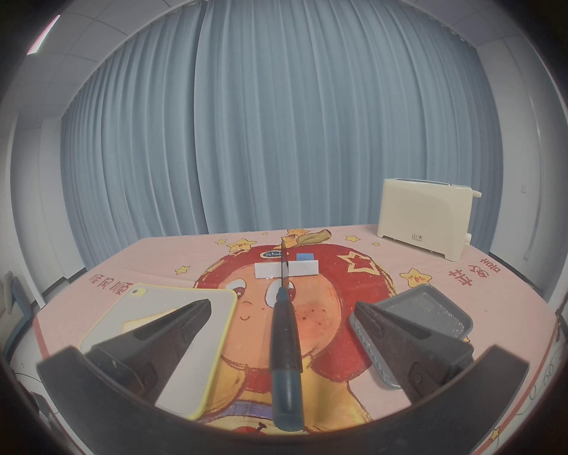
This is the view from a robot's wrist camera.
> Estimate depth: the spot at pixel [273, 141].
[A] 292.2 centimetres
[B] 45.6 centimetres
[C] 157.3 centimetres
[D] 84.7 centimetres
D
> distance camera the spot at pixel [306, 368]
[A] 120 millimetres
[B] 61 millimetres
A
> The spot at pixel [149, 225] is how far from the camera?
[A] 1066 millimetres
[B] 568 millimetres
A
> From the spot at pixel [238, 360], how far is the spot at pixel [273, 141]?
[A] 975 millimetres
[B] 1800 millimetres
A
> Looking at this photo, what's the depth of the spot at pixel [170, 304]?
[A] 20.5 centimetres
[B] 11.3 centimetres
A
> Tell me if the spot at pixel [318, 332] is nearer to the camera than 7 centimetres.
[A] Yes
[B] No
B
